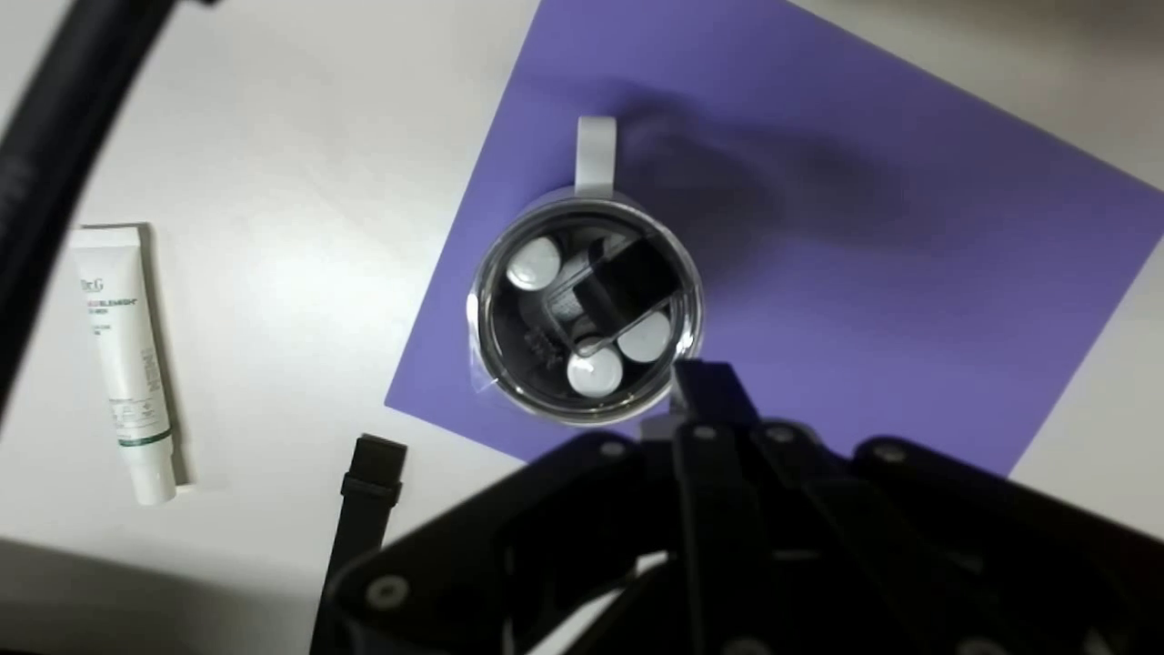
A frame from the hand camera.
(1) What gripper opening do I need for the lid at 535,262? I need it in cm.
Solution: About 2.1 cm.
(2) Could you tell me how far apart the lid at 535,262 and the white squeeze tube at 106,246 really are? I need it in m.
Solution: About 0.228 m.
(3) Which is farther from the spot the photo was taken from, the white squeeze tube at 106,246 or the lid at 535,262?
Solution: The white squeeze tube.
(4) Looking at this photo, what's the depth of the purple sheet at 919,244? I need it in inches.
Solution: About 13.2 in.
